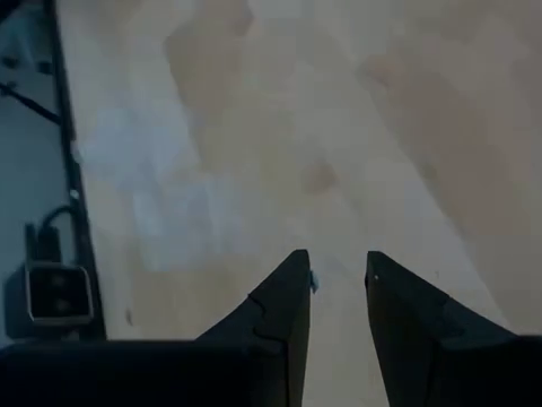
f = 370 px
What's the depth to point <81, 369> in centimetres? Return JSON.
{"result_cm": 3.5}
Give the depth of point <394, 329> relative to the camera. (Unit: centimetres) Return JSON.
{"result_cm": 7.3}
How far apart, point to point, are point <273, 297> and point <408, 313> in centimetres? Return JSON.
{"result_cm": 2.6}
